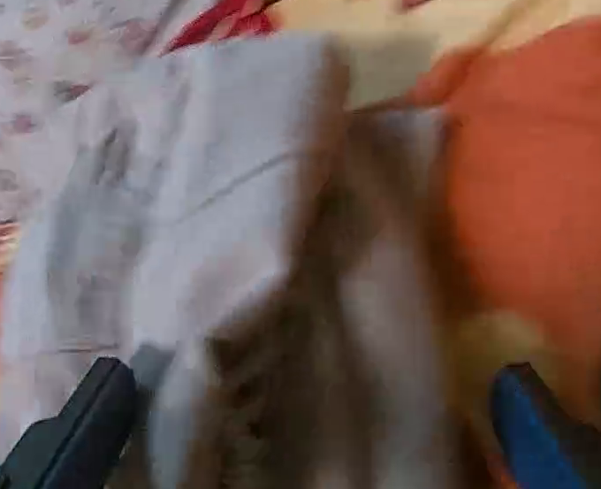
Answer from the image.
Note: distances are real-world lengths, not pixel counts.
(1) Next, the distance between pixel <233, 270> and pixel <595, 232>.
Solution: about 0.081 m
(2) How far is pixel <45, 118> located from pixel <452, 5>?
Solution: about 0.384 m
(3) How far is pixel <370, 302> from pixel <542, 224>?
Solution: about 0.045 m
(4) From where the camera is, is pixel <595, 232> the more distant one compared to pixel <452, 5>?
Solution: no
